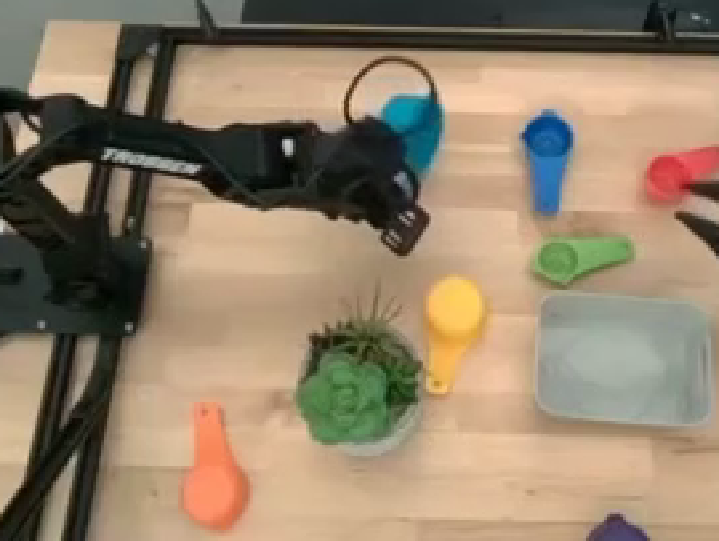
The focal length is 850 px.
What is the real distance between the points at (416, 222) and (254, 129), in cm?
20.2
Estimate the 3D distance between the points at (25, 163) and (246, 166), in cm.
18.7
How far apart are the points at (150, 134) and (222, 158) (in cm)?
6.9
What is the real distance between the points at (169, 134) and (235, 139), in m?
0.065
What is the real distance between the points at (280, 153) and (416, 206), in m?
0.168
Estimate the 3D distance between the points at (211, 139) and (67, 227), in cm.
20.7
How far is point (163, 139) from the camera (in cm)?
75.2
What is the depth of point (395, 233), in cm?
92.3
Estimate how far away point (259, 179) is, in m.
0.798
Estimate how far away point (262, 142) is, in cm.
81.8
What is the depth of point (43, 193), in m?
0.818
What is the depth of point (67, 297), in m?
0.943
